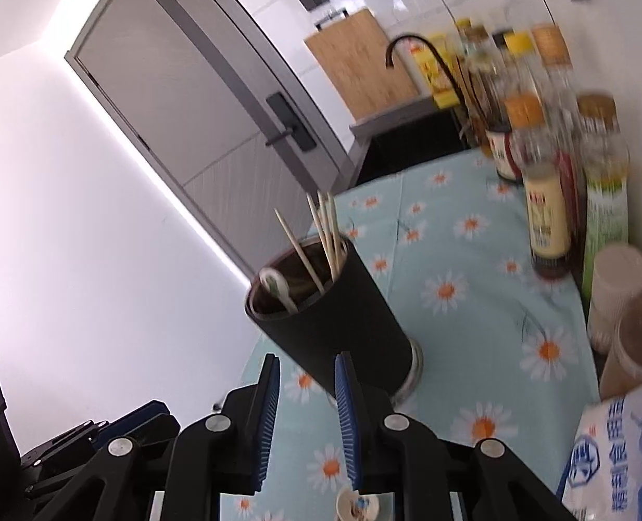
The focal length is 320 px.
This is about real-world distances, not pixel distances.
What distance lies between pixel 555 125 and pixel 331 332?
0.888ft

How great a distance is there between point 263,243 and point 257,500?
4.887 feet

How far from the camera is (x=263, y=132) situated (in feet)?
4.123

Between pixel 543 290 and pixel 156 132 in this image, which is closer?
pixel 543 290

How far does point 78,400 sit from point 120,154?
4.060 feet

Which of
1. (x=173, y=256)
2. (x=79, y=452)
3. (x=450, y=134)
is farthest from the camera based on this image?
(x=173, y=256)

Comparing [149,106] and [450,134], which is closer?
[450,134]

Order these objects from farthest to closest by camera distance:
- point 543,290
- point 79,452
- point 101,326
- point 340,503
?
point 101,326, point 543,290, point 340,503, point 79,452

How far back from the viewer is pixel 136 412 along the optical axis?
16.7 centimetres

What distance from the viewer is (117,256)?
1.314 metres

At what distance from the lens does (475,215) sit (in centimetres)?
45.2

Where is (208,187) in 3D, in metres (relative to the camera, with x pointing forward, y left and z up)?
(1.522, 0.566, 0.378)

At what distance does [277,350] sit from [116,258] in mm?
1251

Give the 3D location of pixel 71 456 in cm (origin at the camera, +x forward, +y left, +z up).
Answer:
(13.3, 16.7, -12.8)

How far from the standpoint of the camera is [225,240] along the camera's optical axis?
175.2 centimetres

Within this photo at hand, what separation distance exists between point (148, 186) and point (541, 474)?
1818mm

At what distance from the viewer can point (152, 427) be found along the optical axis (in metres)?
0.146

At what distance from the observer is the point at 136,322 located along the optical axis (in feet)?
4.391

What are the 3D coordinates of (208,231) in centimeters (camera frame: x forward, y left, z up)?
(172.3, 63.4, 17.2)

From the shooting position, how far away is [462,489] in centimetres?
5.9

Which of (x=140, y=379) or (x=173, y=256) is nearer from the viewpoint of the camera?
(x=140, y=379)

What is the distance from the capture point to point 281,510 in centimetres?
25.7

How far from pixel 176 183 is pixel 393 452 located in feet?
5.671
